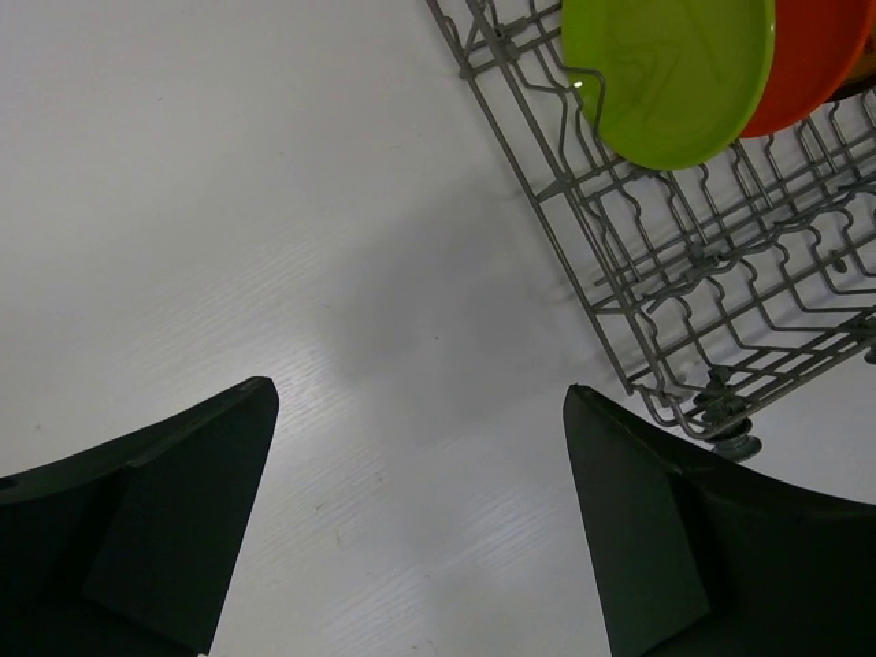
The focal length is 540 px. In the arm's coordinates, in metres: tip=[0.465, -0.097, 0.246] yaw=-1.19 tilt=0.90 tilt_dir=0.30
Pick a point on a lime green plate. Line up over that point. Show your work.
Lime green plate: pixel (686, 65)
Spot straight below the gripper: (399, 362)
Gap right in the image: about 0.159 m
Gap up in the image: about 0.172 m
Image right, in the arm's axes = (cos(yaw), sin(yaw)) = (cos(-1.19), sin(-1.19)) = (0.372, -0.928)
Image up, in the arm's axes = (-sin(yaw), cos(yaw)) = (0.928, 0.372)
Move = gap right * image right + gap up * image up = 0.159 * (0.372, -0.928) + 0.172 * (0.928, 0.372) = (0.219, -0.084) m
Target = tip + move = (0.465, -0.097) + (0.219, -0.084) = (0.684, -0.181) m
Length of the move = sqrt(0.219^2 + (-0.084)^2) = 0.235 m
Lined up already (within 0.02 m)? 0.235 >= 0.02, so no
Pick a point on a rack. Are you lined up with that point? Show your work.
Rack: pixel (722, 274)
Spot straight below the gripper: (399, 362)
Gap right in the image: about 0.240 m
Gap up in the image: about 0.065 m
Image right, in the arm's axes = (cos(yaw), sin(yaw)) = (cos(-1.19), sin(-1.19)) = (0.372, -0.928)
Image up, in the arm's axes = (-sin(yaw), cos(yaw)) = (0.928, 0.372)
Move = gap right * image right + gap up * image up = 0.240 * (0.372, -0.928) + 0.065 * (0.928, 0.372) = (0.150, -0.199) m
Target = tip + move = (0.465, -0.097) + (0.150, -0.199) = (0.615, -0.296) m
Length of the move = sqrt(0.150^2 + (-0.199)^2) = 0.249 m
Lined up (within 0.02 m)? 0.249 >= 0.02, so no
